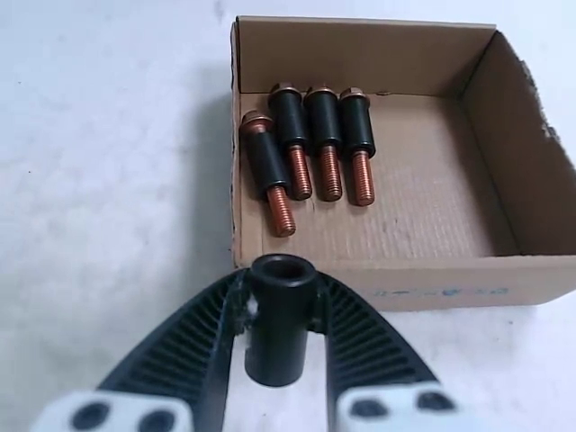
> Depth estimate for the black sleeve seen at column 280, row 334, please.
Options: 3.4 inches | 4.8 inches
4.8 inches
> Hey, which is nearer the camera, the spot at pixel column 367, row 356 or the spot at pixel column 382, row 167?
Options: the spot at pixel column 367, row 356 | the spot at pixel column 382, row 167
the spot at pixel column 367, row 356
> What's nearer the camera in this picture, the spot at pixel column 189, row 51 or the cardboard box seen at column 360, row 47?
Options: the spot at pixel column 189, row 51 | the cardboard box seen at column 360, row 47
the cardboard box seen at column 360, row 47
